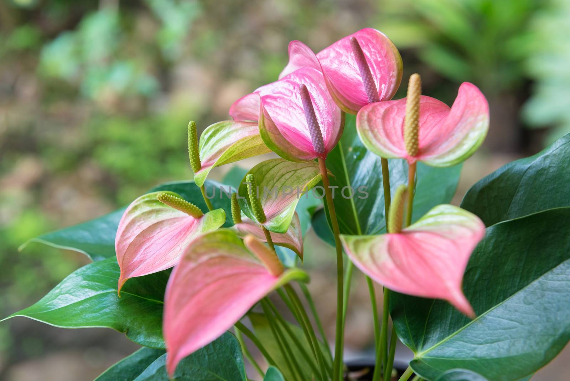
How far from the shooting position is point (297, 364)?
437 millimetres

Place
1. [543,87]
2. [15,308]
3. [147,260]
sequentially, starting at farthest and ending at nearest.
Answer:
[543,87], [15,308], [147,260]

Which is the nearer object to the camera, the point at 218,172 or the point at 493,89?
the point at 218,172

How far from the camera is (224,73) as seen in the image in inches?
87.3

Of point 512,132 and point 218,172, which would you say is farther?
point 512,132

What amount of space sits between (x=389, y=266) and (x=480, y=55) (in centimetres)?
235

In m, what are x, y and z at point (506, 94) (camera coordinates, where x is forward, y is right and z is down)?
(2.33, 1.17, -0.51)

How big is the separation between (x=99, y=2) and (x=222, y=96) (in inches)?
36.1

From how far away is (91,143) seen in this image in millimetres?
2016

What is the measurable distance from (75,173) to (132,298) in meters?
1.83

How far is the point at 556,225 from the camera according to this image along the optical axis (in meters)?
0.32

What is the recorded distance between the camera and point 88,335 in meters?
1.51

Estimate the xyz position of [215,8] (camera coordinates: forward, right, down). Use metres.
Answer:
(2.32, -0.37, -0.96)

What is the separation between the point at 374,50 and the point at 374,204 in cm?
17

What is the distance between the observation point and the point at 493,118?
2.28 meters

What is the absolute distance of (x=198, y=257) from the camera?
262mm

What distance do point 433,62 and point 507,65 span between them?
387mm

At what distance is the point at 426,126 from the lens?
339 millimetres

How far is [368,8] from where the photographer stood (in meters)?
2.42

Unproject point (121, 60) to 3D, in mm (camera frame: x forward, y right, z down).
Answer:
(2182, -812, -644)

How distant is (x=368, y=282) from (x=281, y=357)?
16cm

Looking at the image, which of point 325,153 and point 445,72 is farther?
point 445,72

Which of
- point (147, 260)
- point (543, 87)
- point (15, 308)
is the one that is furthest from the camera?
point (543, 87)
